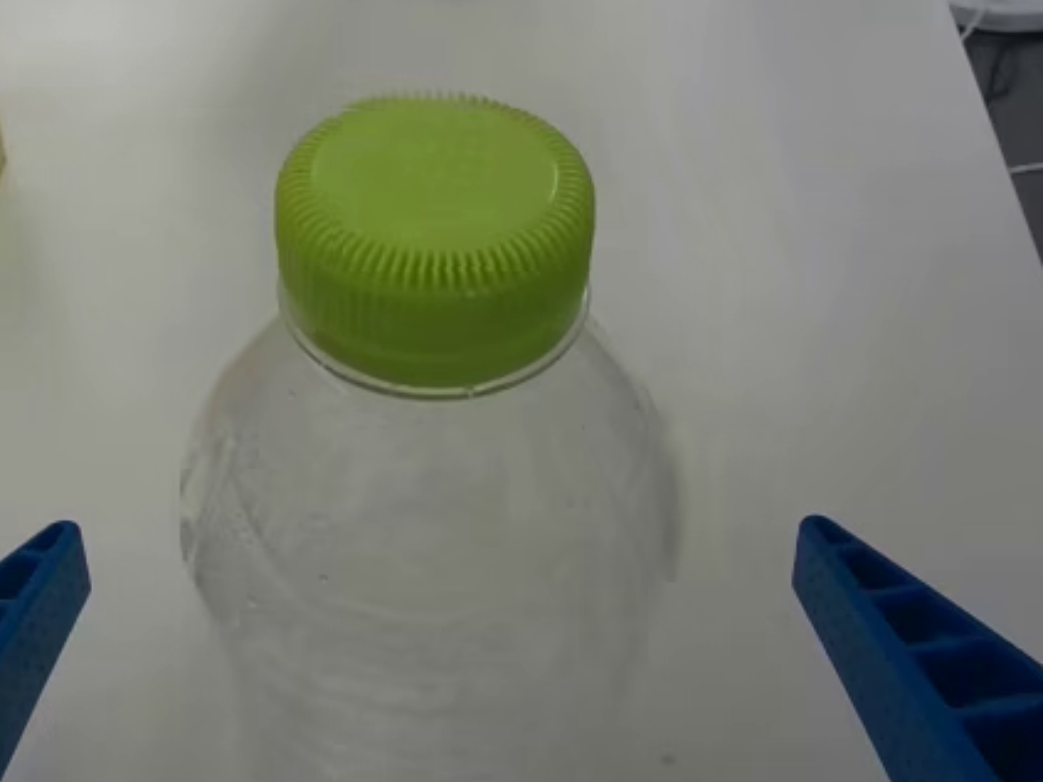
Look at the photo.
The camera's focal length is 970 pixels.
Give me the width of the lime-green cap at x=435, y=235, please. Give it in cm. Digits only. 2.9
